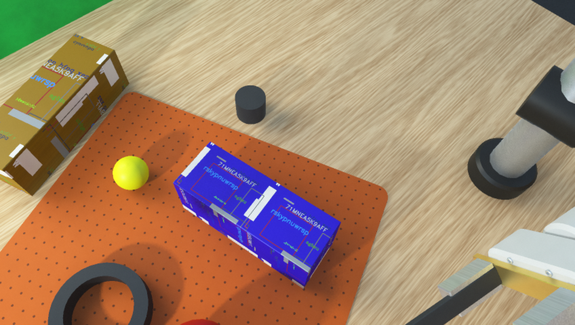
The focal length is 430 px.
- Estimate the camera's range to the box at pixel (257,213). (in inches)
- The camera is 19.0 in from the box at pixel (257,213).
- what depth is the cylinder at pixel (250,104) at
(in inches)
- 23.9 in or so.
- Checking: how far is the point at (315,208) from my camera right now in inches?
- Looks like 19.2 in.
- The point at (314,224) vs the point at (264,168): is the first one nearer the camera? (Y/N)
- Y
